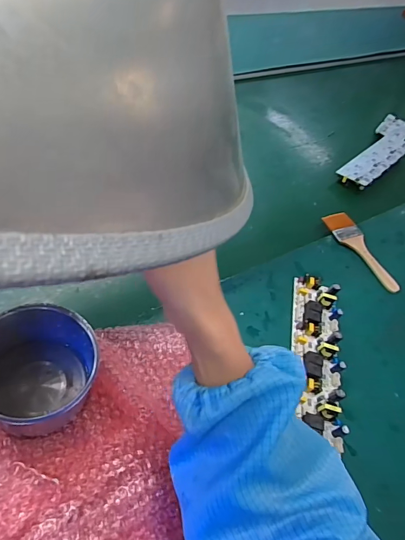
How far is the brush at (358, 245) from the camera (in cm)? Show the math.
Edges: (330, 214), (399, 291)
Actual span across the view ≈ 16.5 cm
Span in the image = sqrt((399 - 330)^2 + (291 - 214)^2) = 103 px
Focal length ≈ 390 px
Distance = focal length * actual span / span in the image = 390 * 16.5 / 103 = 62.5 cm
